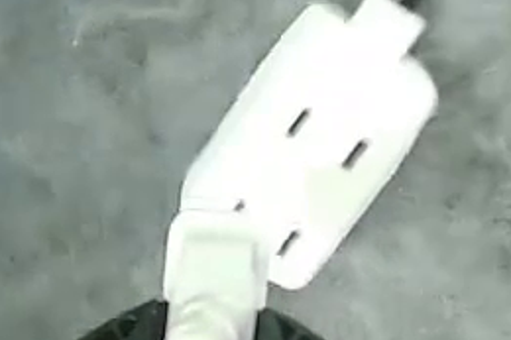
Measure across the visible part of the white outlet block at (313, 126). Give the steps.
Actual size ≈ 3.1 cm
Edge pixels: (250, 83), (387, 177)
Apparent size = √((387 - 250)² + (177 - 83)²) = 166 px
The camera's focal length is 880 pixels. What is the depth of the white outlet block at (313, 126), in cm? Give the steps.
Depth = focal length · actual size / apparent size = 880 · 3.1 / 166 = 16.4 cm
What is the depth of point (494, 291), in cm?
19.4
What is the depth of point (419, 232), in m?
0.19
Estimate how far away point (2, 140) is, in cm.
18.2
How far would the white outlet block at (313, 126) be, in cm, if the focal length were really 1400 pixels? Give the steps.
Depth = focal length · actual size / apparent size = 1400 · 3.1 / 166 = 26.1 cm
